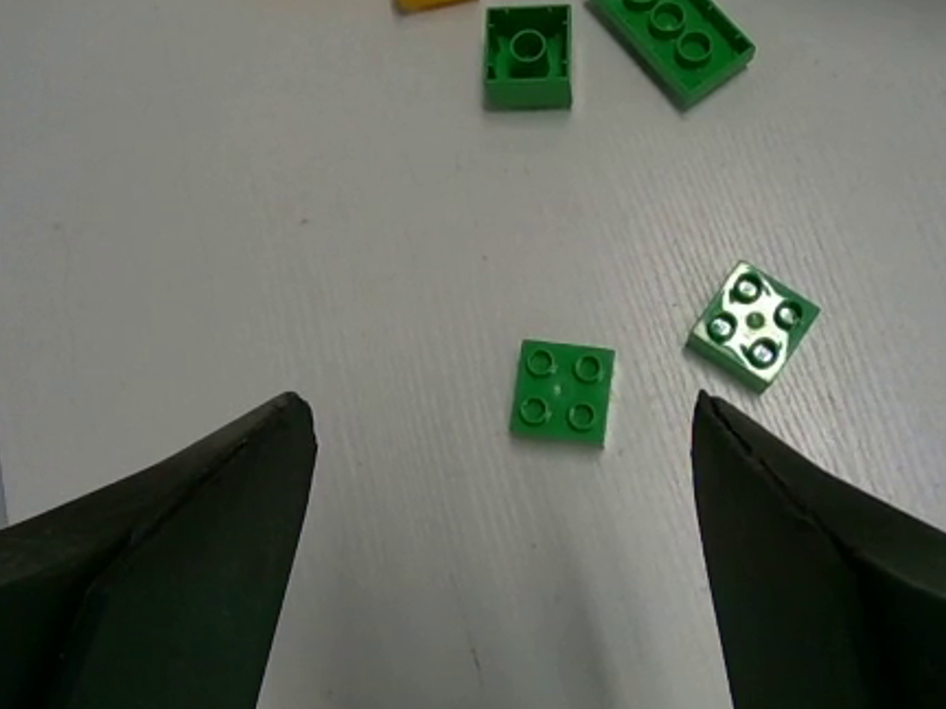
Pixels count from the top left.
the green lego seen at (563, 379) measured width (cm) ... 3.1
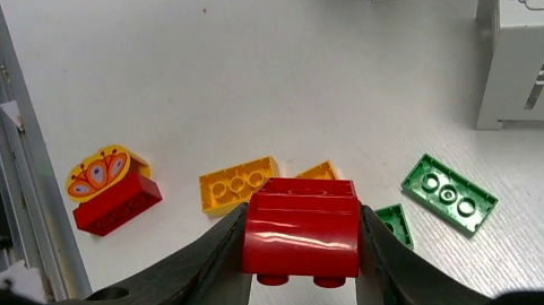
the green brick seen at (432, 184) measured width (cm) ... 3.5
